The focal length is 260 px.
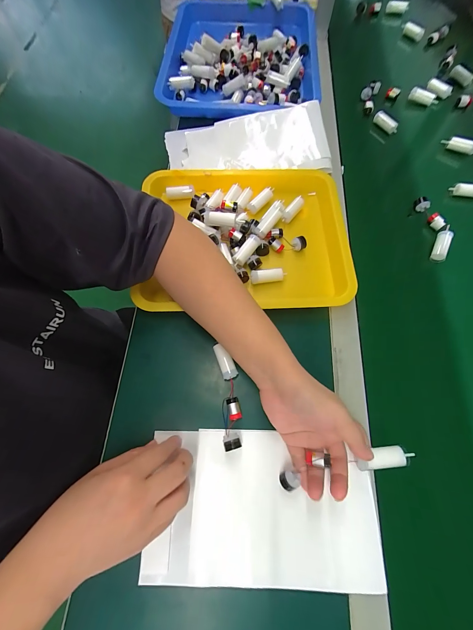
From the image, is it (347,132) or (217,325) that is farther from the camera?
(347,132)

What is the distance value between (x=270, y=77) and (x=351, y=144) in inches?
30.57

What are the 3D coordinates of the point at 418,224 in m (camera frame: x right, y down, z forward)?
(0.335, -0.166, 0.476)

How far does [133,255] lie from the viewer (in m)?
0.287

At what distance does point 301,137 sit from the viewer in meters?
0.502

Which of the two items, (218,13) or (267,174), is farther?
(218,13)

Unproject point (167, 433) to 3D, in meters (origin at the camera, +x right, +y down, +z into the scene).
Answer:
(-0.089, 0.152, 0.333)

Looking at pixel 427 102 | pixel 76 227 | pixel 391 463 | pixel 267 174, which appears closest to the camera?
pixel 76 227

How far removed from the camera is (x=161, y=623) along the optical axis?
0.877 feet

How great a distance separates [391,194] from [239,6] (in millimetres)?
1071

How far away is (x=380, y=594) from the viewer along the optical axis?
26.5 centimetres

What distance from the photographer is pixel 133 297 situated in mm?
373

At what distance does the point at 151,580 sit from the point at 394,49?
1.264 m

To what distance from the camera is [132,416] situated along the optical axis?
338mm

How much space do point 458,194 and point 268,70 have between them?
0.478 m

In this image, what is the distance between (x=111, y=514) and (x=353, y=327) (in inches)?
14.45

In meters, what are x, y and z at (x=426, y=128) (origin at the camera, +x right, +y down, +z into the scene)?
(0.689, -0.676, 0.942)

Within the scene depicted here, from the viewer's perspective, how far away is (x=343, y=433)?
26.8 centimetres

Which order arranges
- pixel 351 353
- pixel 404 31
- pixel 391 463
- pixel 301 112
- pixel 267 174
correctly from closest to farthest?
pixel 391 463 < pixel 351 353 < pixel 267 174 < pixel 301 112 < pixel 404 31

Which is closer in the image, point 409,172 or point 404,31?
point 404,31

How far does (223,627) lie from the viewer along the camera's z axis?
10.44 inches

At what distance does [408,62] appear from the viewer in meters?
0.765

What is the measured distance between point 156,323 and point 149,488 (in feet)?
0.646
